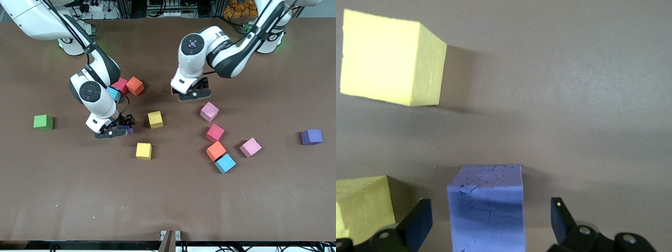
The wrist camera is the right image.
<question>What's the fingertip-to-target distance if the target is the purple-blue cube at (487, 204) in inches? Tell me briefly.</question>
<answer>From the fingertips, the distance to the purple-blue cube at (487, 204) comes to 0.2 inches.</answer>
